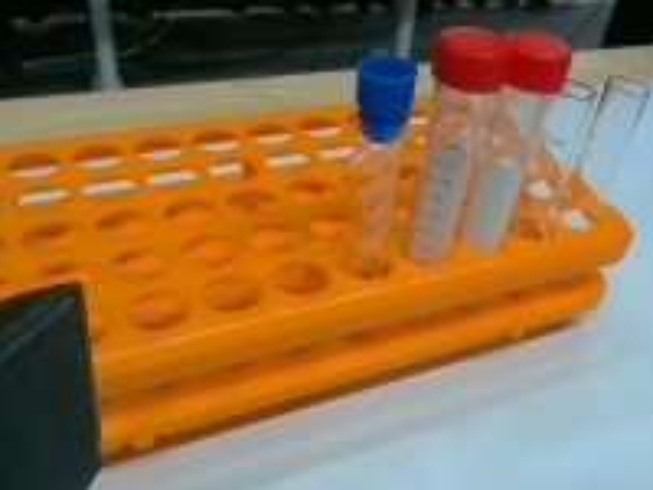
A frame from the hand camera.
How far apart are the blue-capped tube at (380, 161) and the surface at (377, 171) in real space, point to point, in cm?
0.4 centimetres.
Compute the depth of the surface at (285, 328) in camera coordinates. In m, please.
0.214 metres.
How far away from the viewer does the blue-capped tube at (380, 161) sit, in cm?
20.5 centimetres.
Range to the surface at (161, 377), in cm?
20.4 centimetres.
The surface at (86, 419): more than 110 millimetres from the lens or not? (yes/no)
No.
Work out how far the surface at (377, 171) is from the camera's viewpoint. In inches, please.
8.2 inches.
